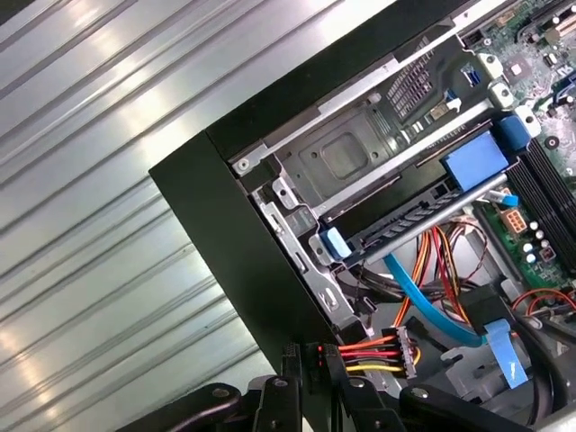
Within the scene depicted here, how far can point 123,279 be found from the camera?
36.0 cm

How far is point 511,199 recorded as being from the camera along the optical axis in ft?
0.874

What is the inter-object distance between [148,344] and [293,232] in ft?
0.830

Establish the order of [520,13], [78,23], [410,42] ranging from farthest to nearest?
[78,23]
[520,13]
[410,42]

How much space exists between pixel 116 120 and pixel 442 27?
0.309m

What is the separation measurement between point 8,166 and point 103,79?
13.6cm

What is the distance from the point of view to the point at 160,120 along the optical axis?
0.352 metres

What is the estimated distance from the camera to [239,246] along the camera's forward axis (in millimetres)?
174

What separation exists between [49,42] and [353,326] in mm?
398

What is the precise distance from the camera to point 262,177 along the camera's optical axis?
0.577ft

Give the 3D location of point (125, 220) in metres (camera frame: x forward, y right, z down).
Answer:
(0.359, -0.164, 0.000)

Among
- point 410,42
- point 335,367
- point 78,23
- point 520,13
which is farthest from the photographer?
point 78,23

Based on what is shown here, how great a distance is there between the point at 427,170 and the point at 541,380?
0.167m

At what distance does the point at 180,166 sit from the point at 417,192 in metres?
0.121

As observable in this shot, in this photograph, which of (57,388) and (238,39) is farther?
(57,388)

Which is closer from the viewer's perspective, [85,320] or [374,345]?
[374,345]

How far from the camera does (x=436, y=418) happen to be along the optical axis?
95 mm

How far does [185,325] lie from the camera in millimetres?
357

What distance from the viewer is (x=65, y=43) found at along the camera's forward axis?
353mm

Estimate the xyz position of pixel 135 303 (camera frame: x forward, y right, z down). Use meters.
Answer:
(0.360, -0.155, 0.084)

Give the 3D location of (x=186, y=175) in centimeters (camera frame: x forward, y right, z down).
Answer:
(17.4, -5.0, -2.2)

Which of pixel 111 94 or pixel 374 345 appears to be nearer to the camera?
pixel 374 345

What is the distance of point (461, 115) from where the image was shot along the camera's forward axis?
0.600 ft
